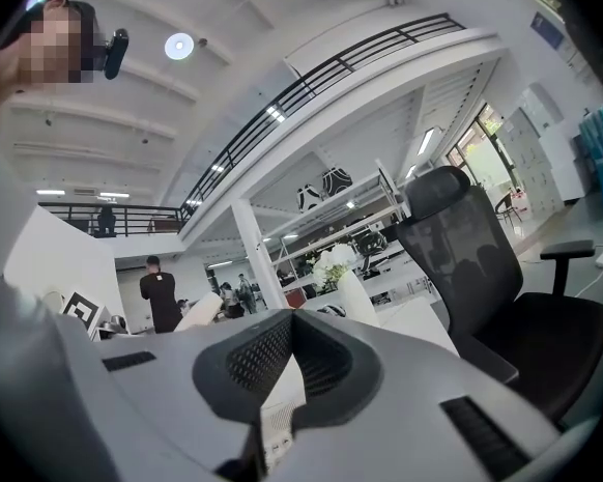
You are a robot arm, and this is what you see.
Say the depth of pixel 231,145.
Answer: 2.62 meters
Under 0.8 meters from the camera, pixel 291,154? (yes/no)
Answer: no
From the camera, how far is pixel 242,145?
Answer: 2.69 meters
Find the distance between pixel 385,311 and the camera.
Answer: 0.46 meters
Tell me if pixel 365,241 is beyond 1 meter from the camera. (yes/no)
Answer: yes
Is it pixel 421,213 or pixel 375,253 that's farther from the camera?
Answer: pixel 375,253
Now find how far pixel 375,253 is from pixel 365,241.
Answer: 0.20 meters
